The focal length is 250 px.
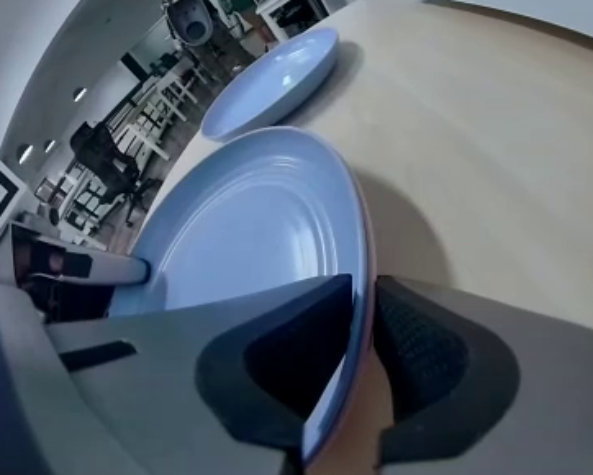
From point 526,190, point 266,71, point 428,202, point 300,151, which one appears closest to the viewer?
point 526,190

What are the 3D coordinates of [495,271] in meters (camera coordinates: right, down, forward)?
(0.091, 0.022, 0.097)

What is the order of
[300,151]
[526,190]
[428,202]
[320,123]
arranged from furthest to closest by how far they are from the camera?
[320,123] > [300,151] > [428,202] > [526,190]

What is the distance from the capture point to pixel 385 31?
244 mm

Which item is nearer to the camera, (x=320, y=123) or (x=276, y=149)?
(x=276, y=149)

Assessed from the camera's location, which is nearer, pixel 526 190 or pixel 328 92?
pixel 526 190

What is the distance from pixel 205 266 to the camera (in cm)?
20.5

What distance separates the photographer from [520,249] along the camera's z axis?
9.1 cm

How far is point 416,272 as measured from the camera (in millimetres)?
123

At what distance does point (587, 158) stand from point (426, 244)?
106 millimetres

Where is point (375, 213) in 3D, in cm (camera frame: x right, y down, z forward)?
(5.0, -1.4, 15.3)

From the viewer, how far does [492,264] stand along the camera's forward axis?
0.323 feet

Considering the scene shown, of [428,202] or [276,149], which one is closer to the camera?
[428,202]

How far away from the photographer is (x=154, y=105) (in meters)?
4.424

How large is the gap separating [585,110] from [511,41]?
11.0 centimetres

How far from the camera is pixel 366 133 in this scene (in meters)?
0.187

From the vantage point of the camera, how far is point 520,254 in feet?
0.295

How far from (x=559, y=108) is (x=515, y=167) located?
0.059m

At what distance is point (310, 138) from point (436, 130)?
3.62 inches

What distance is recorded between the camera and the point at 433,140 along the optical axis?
14.3cm

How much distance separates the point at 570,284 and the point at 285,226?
160mm

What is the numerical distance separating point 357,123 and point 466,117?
0.096 m

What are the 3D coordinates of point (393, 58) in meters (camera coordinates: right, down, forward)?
(0.100, -0.195, 0.208)
